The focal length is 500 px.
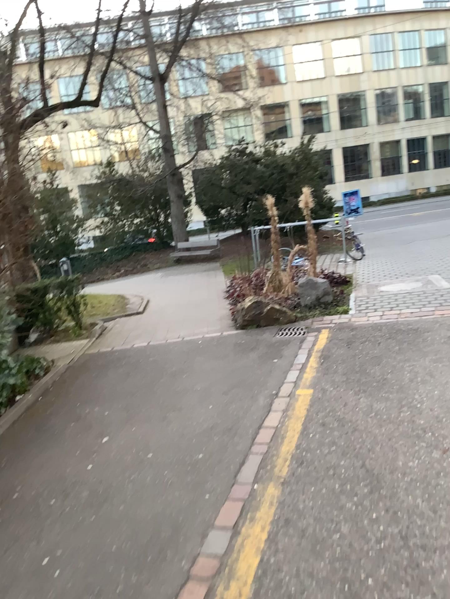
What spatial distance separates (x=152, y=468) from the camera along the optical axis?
10.4ft

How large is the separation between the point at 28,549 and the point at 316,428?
1.91 meters

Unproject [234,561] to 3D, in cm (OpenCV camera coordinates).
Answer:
(5, 121, 222)

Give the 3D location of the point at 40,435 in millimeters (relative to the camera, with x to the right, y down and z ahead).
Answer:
(-1453, 1125, 3922)

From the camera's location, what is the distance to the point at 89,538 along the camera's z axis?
99.1 inches

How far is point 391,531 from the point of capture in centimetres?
224

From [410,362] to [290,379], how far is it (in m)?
1.07

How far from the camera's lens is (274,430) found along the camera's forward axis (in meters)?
3.50

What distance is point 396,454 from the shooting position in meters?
2.90

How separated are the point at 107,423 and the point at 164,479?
3.80 feet

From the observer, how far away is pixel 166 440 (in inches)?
140

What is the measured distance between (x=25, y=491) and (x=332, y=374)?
265 centimetres

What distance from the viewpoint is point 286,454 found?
3131mm

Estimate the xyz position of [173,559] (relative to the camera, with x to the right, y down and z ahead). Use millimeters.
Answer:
(-233, 1231, 2293)

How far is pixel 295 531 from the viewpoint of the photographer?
7.74 feet

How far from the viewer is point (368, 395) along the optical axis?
3855 mm
